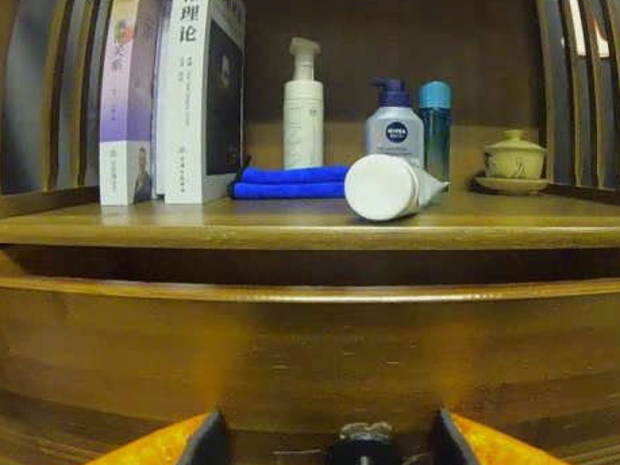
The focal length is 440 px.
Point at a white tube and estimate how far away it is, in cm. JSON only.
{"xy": [391, 187], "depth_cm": 22.3}
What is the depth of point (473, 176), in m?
0.566
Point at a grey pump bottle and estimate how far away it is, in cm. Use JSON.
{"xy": [396, 125], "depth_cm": 43.6}
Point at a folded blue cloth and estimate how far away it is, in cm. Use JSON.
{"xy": [291, 177], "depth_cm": 39.5}
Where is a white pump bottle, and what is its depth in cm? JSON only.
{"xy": [303, 107], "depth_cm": 43.9}
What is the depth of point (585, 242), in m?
0.225
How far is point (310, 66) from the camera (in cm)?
44.7
